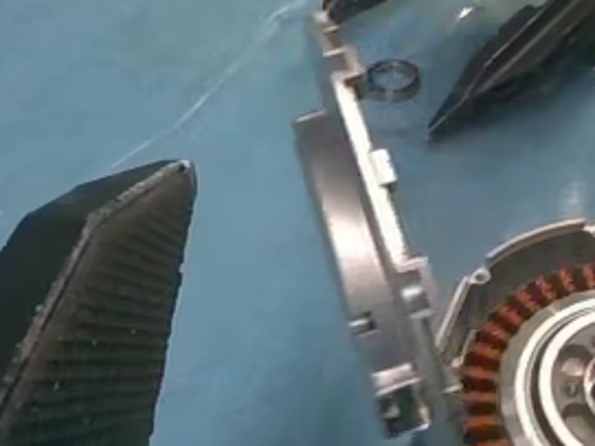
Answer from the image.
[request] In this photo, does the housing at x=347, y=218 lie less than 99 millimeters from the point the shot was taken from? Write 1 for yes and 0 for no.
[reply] 0
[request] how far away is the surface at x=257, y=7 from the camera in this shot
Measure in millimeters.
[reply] 357
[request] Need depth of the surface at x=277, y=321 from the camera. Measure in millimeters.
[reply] 252
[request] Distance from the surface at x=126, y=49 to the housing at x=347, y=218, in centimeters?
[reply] 20.7
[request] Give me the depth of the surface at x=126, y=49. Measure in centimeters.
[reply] 34.7
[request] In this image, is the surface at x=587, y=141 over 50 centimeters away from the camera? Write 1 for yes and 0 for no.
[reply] 0
